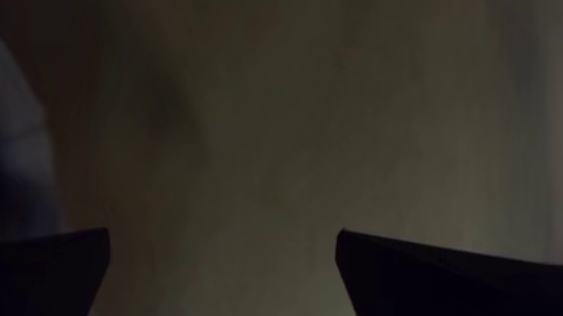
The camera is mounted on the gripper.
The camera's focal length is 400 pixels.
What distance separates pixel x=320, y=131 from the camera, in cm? 17.5 centimetres
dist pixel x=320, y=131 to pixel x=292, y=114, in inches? 0.6 inches
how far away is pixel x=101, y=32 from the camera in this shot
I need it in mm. 130 millimetres
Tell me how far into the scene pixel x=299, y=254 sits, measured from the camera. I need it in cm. 18.1 centimetres
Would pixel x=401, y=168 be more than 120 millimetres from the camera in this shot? yes
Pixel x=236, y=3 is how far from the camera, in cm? 15.2 centimetres
